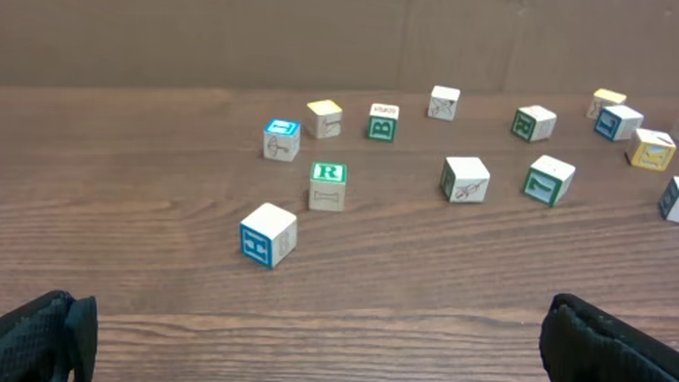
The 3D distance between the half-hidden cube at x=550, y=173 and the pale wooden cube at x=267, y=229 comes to 25.9 centimeters.
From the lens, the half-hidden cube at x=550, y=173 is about 40.0 centimeters away.
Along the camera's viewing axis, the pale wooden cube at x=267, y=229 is 32.2 centimeters out.
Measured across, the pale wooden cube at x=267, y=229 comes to 4.4 centimeters.
